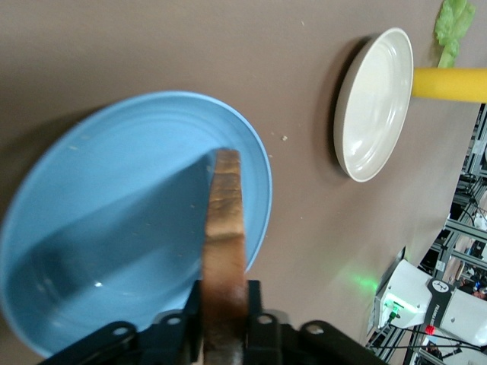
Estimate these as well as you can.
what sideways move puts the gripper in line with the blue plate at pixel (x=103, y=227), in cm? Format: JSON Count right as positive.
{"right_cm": -8.3}
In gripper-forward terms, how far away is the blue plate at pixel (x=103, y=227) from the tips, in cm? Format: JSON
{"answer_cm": 3.1}
